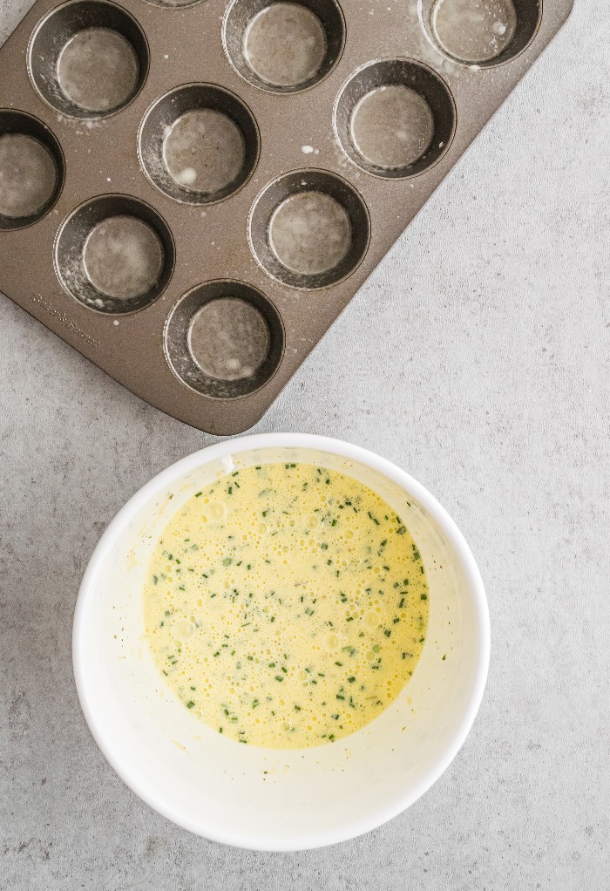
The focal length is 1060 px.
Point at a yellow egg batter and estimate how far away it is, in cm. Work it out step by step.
Pixel: (285, 605)
Opposite edges: (229, 474), (343, 736)
Span in the image = sqrt((343 - 229)**2 + (736 - 474)**2) = 286 px
Real span ~ 16.7 cm
Depth = focal length * real span / span in the image = 1060 * 16.7 / 286 = 61.9 cm
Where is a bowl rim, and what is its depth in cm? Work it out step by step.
Pixel: (207, 458)
Opposite edges: (272, 433), (293, 850)
Span in the image = sqrt((293 - 272)**2 + (850 - 433)**2) = 418 px
Real span ~ 21.9 cm
Depth = focal length * real span / span in the image = 1060 * 21.9 / 418 = 55.5 cm
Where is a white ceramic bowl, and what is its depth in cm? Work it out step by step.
Pixel: (276, 775)
Opposite edges: (77, 669), (483, 683)
Span in the image = sqrt((483 - 77)**2 + (683 - 669)**2) = 406 px
Real span ~ 22.5 cm
Depth = focal length * real span / span in the image = 1060 * 22.5 / 406 = 58.7 cm
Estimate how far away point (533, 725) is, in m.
0.658
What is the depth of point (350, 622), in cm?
62.3
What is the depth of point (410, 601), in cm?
61.8
